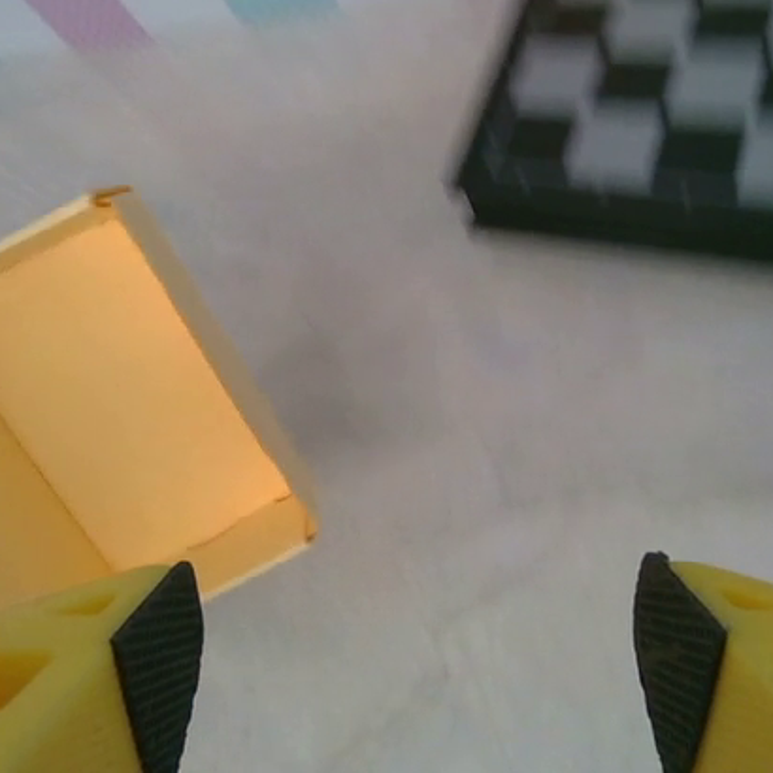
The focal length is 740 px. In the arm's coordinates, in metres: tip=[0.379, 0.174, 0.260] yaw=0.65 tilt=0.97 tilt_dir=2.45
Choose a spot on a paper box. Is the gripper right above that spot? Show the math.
Paper box: at (38, 425)
Going straight down, the gripper lands at: (610, 667)
Offset right in the image ≈ -0.194 m
Offset up in the image ≈ 0.086 m
Image right, in the arm's axes = (cos(yaw), sin(yaw)) = (cos(0.65), sin(0.65)) = (0.796, 0.605)
Image up, in the arm's axes = (-sin(yaw), cos(yaw)) = (-0.605, 0.796)
Move = offset right × image right + offset up × image up = -0.194 × (0.796, 0.605) + 0.086 × (-0.605, 0.796) = (-0.206, -0.049) m
New position = tip + move = (0.379, 0.174) + (-0.206, -0.049) = (0.173, 0.125) m
Length of the move = √((-0.206)² + (-0.049)²) = 0.212 m
Lined up (within 0.02 m)? 0.212 ≥ 0.02, so no
